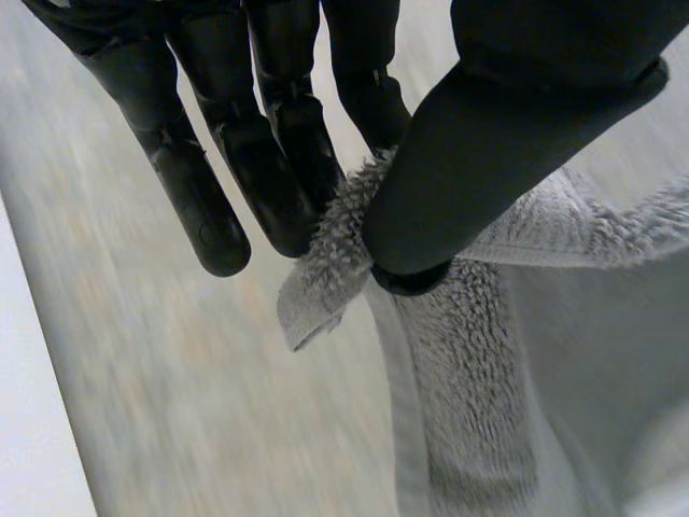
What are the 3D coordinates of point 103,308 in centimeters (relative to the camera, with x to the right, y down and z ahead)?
(-32.1, 6.2, 55.8)

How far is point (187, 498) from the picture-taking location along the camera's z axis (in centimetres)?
51.5

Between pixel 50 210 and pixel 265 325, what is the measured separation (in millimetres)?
342

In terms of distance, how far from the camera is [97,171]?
59.2cm

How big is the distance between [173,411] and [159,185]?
30.6cm

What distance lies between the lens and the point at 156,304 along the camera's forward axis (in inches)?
22.07

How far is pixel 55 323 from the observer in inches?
21.77

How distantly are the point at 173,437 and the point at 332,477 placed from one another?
0.205 meters

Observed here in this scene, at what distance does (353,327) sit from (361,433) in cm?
13.3

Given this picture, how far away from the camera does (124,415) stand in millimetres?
533

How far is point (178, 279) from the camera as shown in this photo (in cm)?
56.8

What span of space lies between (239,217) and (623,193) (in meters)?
0.549

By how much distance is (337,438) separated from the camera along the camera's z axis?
0.530m

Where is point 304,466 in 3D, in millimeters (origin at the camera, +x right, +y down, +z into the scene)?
(-52, 255, 523)

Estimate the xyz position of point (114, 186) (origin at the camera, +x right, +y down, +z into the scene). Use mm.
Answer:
(-324, -106, 589)

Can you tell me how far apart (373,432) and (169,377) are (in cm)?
27.0

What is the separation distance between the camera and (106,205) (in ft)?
1.916

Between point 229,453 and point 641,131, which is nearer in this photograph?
point 229,453

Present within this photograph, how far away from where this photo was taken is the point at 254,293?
0.566 meters
